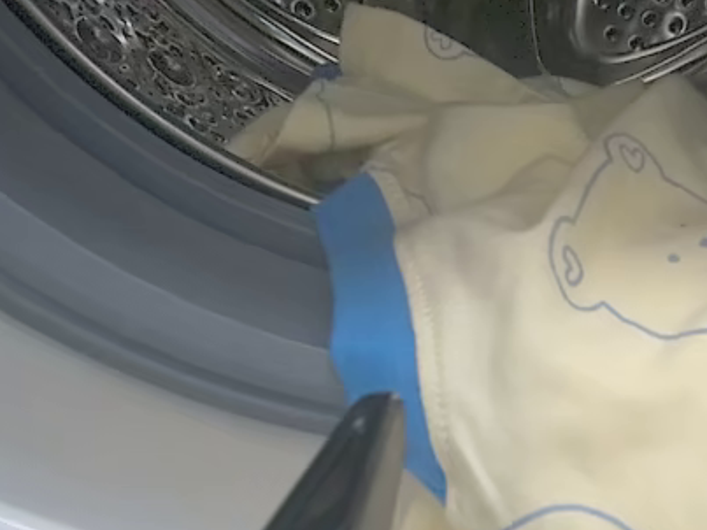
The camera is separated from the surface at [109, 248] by 217 millimeters.
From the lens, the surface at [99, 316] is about 213 millimeters away.
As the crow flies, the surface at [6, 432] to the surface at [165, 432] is 39 millimeters.
